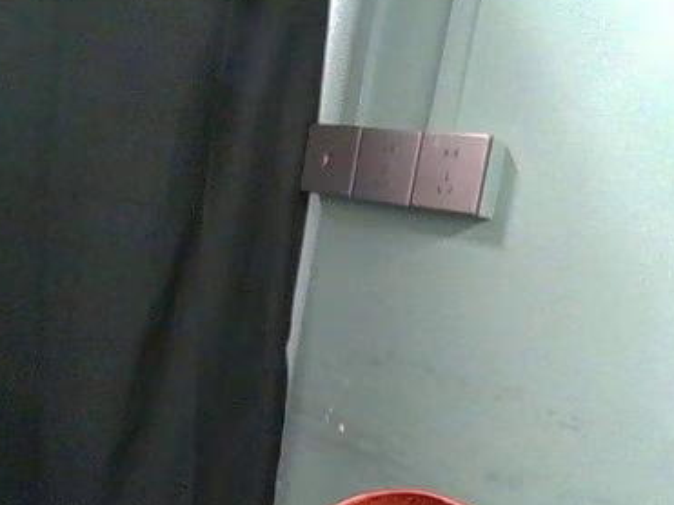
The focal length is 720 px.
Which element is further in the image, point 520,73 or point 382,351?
point 382,351

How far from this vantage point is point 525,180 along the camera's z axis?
780mm

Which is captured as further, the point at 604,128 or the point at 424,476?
the point at 424,476

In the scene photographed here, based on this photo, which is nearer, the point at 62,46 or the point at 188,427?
the point at 62,46

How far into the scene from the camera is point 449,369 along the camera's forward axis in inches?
32.35

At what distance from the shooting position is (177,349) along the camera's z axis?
0.90 metres

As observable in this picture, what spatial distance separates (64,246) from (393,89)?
430 mm

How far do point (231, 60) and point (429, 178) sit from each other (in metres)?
0.28

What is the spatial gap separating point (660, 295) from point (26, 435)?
2.349ft

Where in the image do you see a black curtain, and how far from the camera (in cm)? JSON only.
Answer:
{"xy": [42, 213], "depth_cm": 79.8}

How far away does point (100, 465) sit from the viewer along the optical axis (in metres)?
0.87

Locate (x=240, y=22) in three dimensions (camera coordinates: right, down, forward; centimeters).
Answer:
(-11.2, -26.8, 86.9)

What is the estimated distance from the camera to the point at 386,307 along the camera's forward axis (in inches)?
34.77

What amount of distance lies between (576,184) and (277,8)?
16.33 inches

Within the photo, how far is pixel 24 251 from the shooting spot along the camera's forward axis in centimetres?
79.2

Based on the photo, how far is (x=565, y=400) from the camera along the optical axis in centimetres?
73.3

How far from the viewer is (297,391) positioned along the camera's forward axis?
0.97 m

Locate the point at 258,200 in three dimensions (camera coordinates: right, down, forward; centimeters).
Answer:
(-9.8, -6.4, 92.1)
